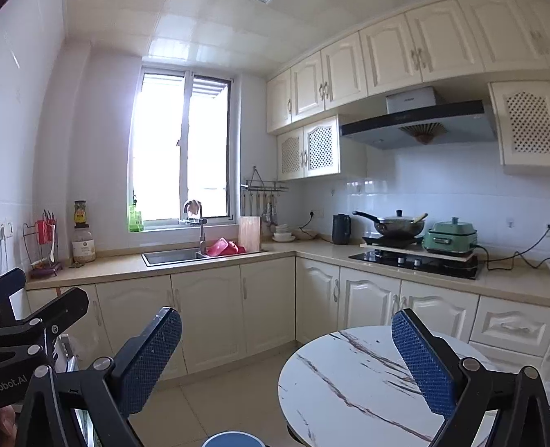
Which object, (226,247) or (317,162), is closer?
(226,247)

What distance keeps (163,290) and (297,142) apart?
1.624m

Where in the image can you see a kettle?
[341, 229]

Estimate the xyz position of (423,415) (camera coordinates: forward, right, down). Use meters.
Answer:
(0.329, 0.295, 0.381)

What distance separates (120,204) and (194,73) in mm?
1372

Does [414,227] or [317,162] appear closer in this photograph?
[414,227]

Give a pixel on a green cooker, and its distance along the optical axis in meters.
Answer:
(449,238), 0.981 meters

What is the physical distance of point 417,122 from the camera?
1059 millimetres

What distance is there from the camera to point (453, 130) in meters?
1.076

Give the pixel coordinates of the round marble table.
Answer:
[349,395]

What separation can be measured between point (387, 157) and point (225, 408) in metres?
2.060

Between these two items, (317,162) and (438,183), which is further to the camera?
(317,162)

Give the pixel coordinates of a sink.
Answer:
(173, 256)

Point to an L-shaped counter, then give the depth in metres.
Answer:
(124, 270), 1.181 metres

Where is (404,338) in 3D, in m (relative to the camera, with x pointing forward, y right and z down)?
(0.096, 0.059, 0.052)

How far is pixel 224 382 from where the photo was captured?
1.408 m

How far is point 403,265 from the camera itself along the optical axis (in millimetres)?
1203

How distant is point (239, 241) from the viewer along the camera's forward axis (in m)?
2.027

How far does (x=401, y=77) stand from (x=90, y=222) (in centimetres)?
222.4

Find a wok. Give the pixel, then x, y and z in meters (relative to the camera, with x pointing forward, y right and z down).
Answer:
(400, 223), at (1.310, 0.707, -0.005)

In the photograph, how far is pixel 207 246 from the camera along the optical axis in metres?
1.932

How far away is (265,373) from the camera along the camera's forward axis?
5.024ft

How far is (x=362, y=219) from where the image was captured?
6.485 ft
